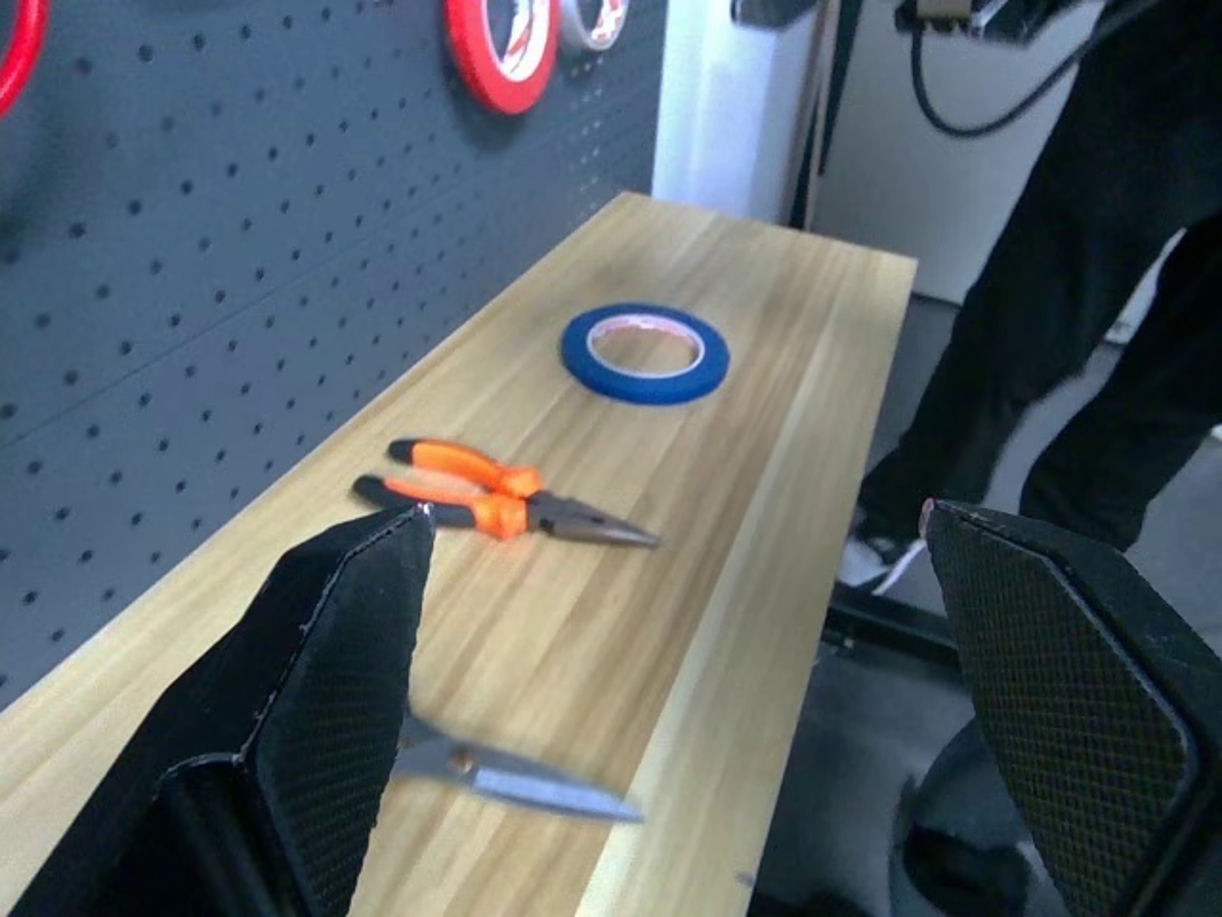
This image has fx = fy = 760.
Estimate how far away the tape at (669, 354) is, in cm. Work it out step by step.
Real span ≈ 11.2 cm
Edge pixels: (562, 354), (728, 354)
Span in pixels = 728 − 562 = 166 px
Distance = focal length × real span ÷ span in pixels = 760 × 11.2 ÷ 166 = 51.3 cm
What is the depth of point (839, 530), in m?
0.404
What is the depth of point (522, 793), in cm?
28.2
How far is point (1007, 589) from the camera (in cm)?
8.4
